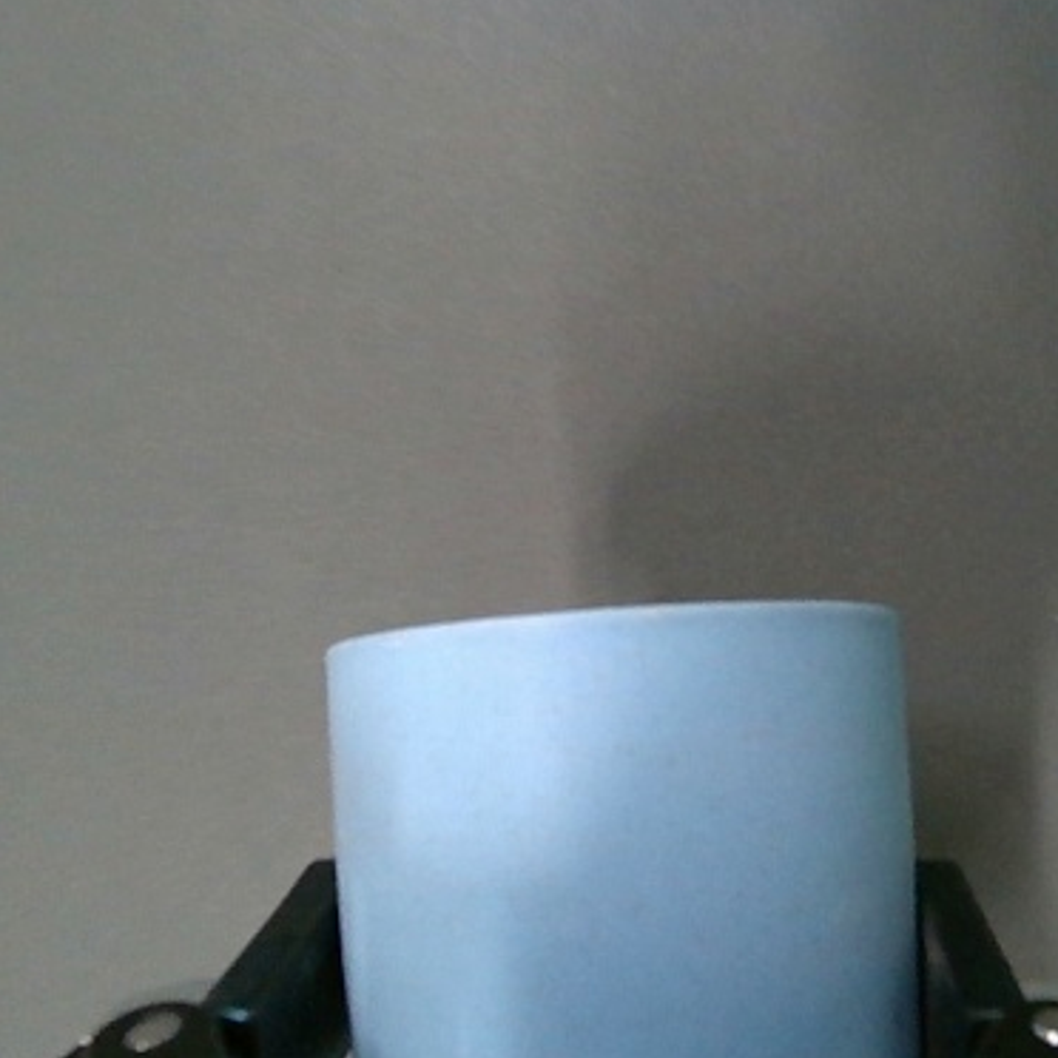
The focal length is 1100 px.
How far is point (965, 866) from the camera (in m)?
0.219
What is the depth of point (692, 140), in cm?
21.7
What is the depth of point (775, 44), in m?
0.215
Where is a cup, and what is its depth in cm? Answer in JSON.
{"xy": [627, 823], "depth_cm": 11.1}
